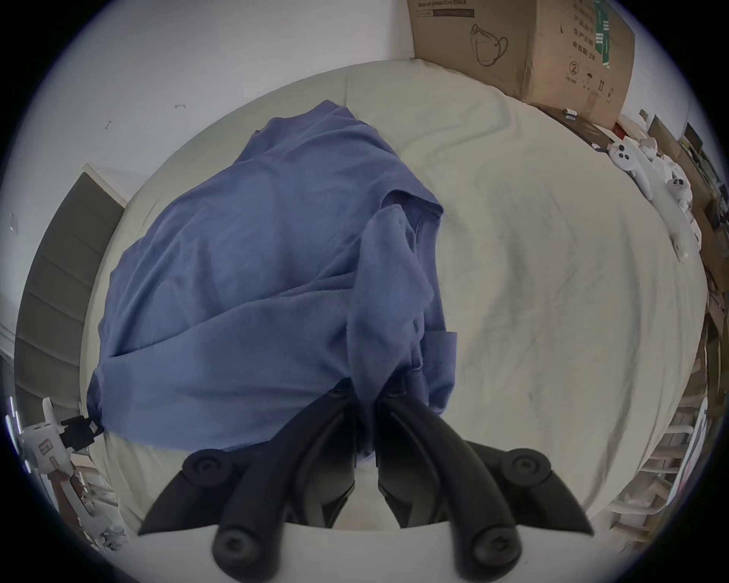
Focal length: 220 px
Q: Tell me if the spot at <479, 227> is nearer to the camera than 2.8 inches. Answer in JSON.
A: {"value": false}
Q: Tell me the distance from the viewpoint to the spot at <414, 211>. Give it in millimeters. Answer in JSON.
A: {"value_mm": 156}
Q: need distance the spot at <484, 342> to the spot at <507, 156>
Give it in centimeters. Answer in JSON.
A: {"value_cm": 20.9}
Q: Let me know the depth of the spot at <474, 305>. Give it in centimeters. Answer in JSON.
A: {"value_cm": 12.8}
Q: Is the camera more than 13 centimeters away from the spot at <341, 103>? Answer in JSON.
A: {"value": true}
